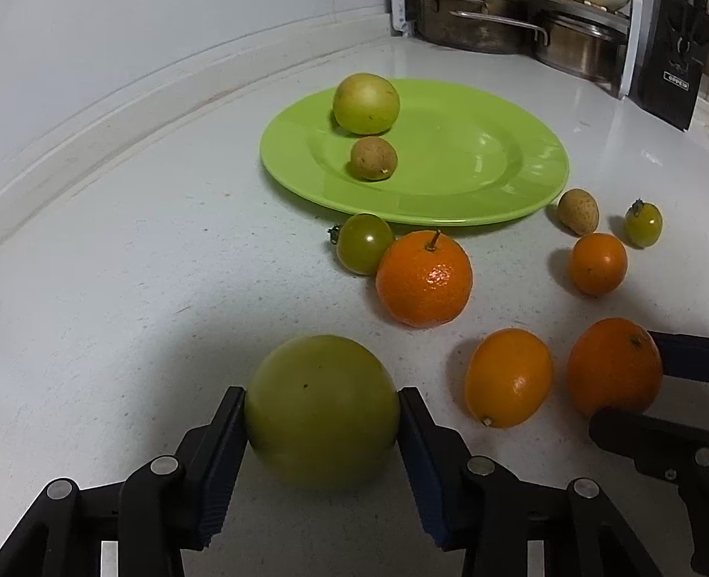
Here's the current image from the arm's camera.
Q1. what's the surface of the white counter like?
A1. glossy with small specks

Q2. Could you estimate how far the white speckled counter at <96, 266> is from the camera?
A2. ~19.8 cm

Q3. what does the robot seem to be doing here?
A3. It looks like it's picking up fruit from the counter, probably to put on the plate.

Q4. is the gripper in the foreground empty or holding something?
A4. It's closed around a round green fruit.

